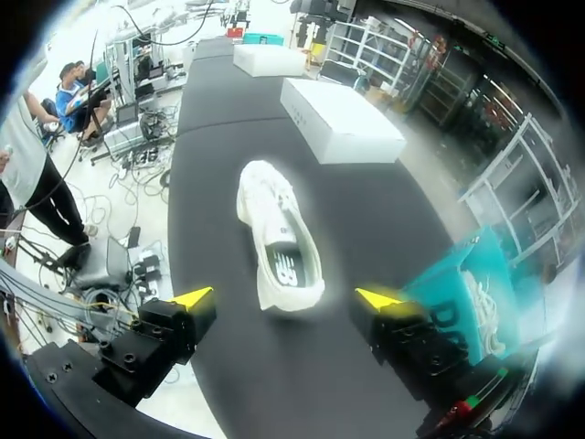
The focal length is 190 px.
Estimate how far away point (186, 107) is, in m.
0.552
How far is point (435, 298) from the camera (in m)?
0.231
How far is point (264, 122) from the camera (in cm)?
54.1
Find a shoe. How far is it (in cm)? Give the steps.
Pixel: (279, 238)
Edges: (254, 244), (308, 230)
Size in the image = sqrt((308 - 254)**2 + (244 - 230)**2) = 56 px
True size ~ 7.6 cm
Distance = focal length * true size / size in the image = 190 * 7.6 / 56 = 25.8 cm
